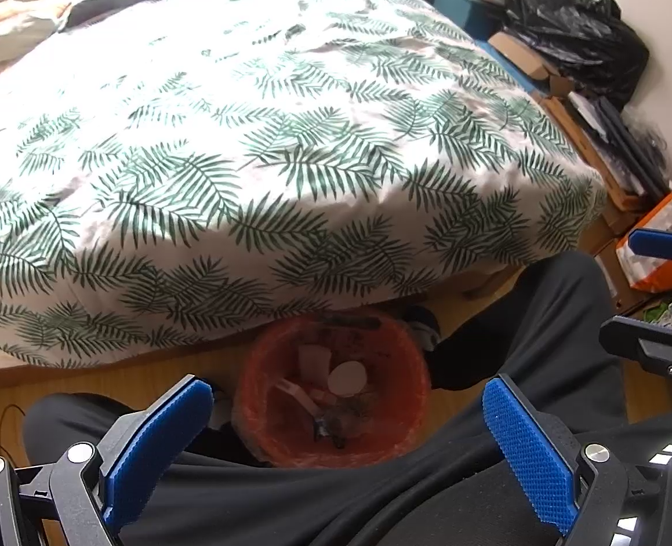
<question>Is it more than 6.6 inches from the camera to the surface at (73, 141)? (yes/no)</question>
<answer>yes</answer>
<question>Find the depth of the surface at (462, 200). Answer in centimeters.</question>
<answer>44.5 centimeters</answer>
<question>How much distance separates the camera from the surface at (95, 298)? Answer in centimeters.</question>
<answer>38.0 centimeters</answer>
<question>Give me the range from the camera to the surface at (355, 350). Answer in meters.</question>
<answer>0.739 meters</answer>
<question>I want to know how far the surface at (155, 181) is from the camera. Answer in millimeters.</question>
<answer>388 millimeters</answer>
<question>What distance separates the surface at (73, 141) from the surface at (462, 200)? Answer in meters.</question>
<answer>0.584 meters</answer>
